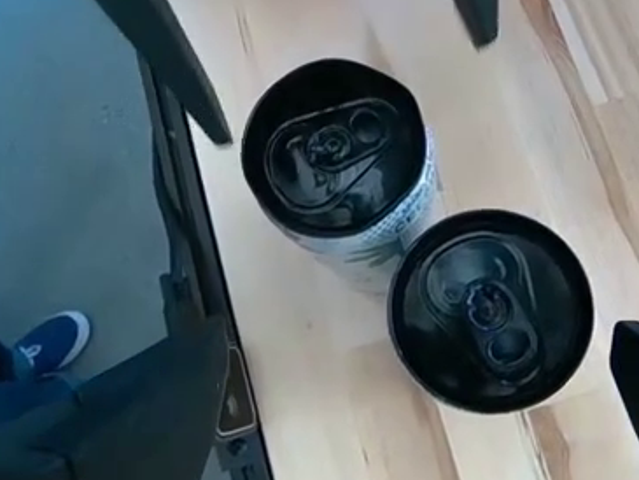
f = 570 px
Side to side, the width of the black-topped can @ (492, 312) is about 53 millimeters.
The camera sees the tall silver printed beverage can @ (337, 144) at a depth of 164 millimeters.
The distance from the black-topped can @ (492, 312) to the tall silver printed beverage can @ (337, 144) is 65 millimeters.
